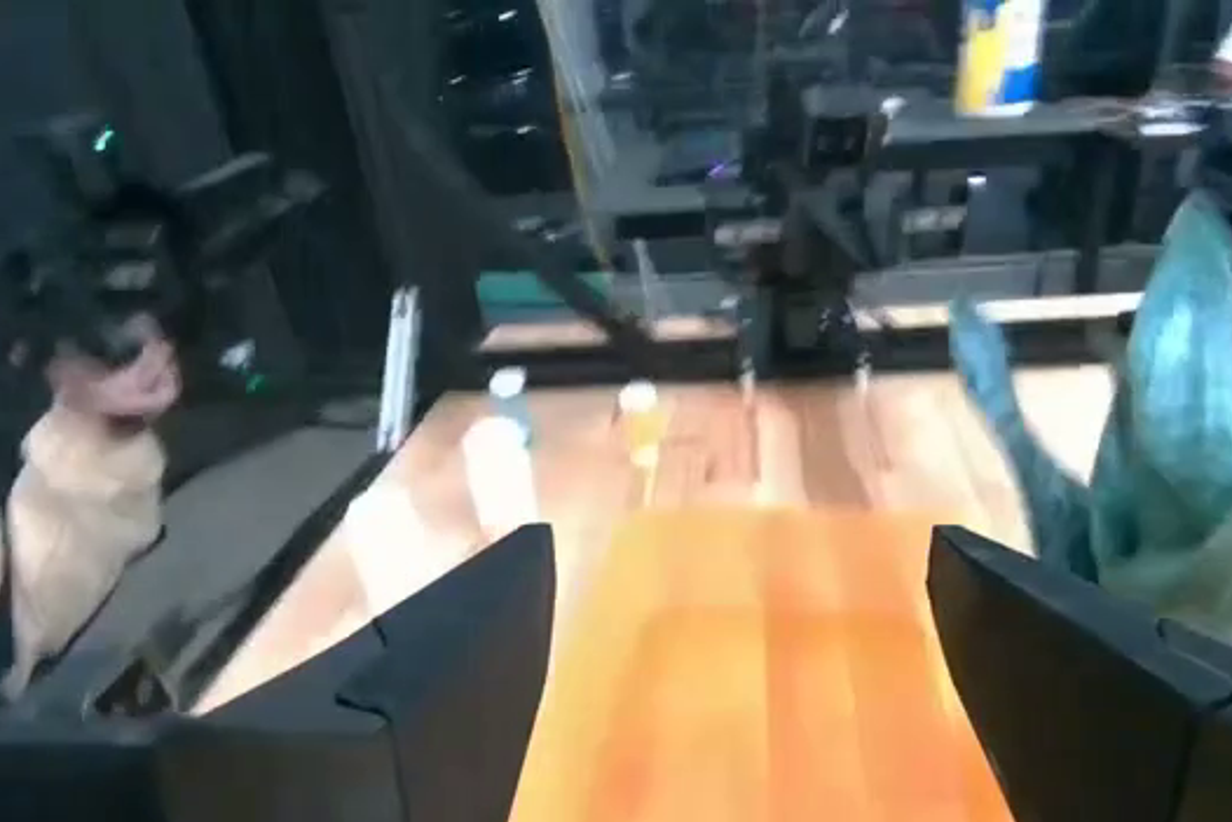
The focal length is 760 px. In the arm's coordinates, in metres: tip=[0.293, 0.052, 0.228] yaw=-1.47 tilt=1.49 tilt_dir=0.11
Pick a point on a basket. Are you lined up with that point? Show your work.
Basket: at (762, 633)
Where the gripper would land, going straight down: below the picture
Offset right in the picture ~ 0.010 m
Offset up in the picture ~ 0.252 m
Picture right, in the arm's axes = (cos(yaw), sin(yaw)) = (cos(-1.47), sin(-1.47)) = (0.101, -0.995)
Picture up, in the arm's axes = (-sin(yaw), cos(yaw)) = (0.995, 0.101)
Move = offset right * picture right + offset up * picture up = 0.010 * (0.101, -0.995) + 0.252 * (0.995, 0.101) = (0.252, 0.016) m
New position = tip + move = (0.293, 0.052) + (0.252, 0.016) = (0.545, 0.068) m
Length of the move = sqrt(0.252**2 + 0.016**2) = 0.253 m
Lined up (within 0.02 m)? 0.253 >= 0.02, so no
